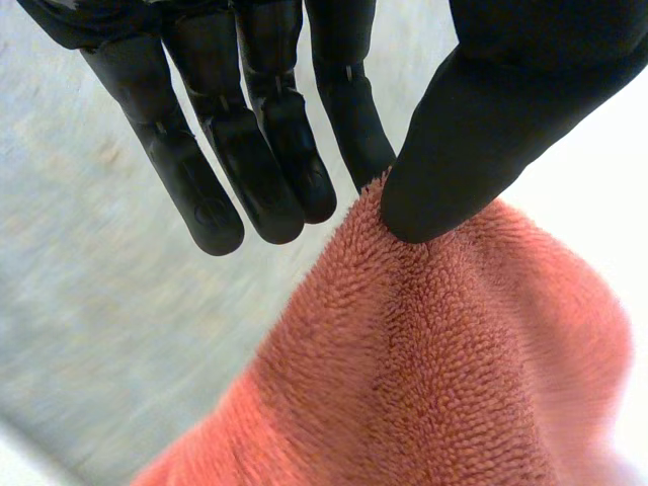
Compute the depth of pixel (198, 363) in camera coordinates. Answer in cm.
Roughly 54.9 cm.
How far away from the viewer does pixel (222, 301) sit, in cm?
Maybe 55.7 cm.
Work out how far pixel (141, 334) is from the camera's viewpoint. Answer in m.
Pixel (141, 334) sits about 0.530 m away.
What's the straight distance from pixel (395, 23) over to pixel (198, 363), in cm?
Best guess: 59.3 cm.
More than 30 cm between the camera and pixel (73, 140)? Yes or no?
yes
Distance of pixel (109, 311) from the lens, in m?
That's 0.520 m.
